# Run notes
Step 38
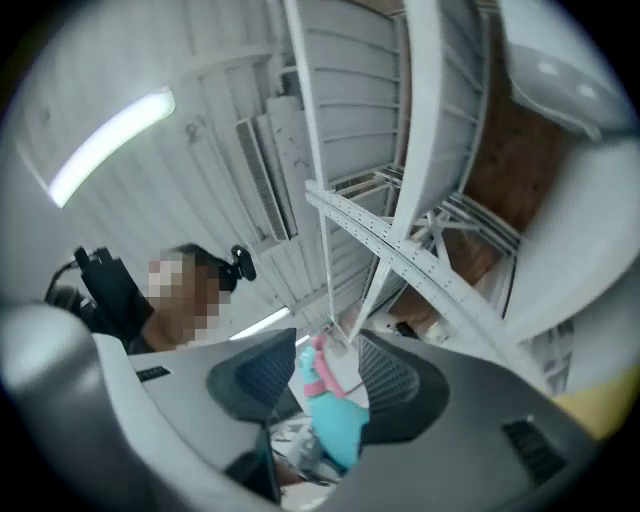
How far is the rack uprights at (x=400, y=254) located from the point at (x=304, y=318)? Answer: approximately 4.356 metres
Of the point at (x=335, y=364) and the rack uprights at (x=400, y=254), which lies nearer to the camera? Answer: the rack uprights at (x=400, y=254)
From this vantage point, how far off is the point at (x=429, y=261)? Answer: approximately 0.377 metres
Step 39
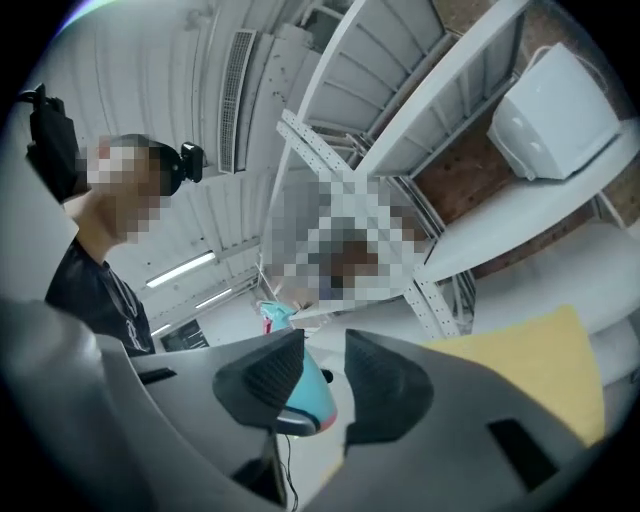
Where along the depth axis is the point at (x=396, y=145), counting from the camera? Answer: approximately 0.374 metres
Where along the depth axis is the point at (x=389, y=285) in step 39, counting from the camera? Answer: approximately 0.586 metres
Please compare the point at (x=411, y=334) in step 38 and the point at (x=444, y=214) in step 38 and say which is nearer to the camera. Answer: the point at (x=444, y=214) in step 38
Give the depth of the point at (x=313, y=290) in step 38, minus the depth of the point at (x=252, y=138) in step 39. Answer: 2.487 metres
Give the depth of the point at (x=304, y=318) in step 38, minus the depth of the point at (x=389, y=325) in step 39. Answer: 3.280 metres
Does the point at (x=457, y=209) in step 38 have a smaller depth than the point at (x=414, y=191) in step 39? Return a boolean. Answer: true
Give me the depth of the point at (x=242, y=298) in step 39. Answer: approximately 5.653 metres
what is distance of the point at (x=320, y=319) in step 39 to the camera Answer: approximately 2.750 metres
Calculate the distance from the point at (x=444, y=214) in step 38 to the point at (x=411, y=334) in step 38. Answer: approximately 0.764 metres
